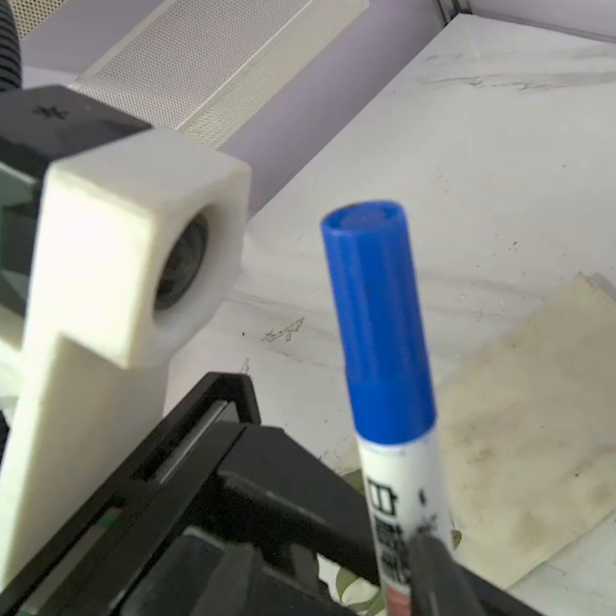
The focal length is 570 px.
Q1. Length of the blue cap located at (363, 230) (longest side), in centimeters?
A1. about 3.4 centimeters

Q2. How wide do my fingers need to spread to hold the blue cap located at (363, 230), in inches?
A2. about 0.4 inches

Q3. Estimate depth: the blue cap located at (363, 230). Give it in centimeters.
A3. about 7.4 centimeters

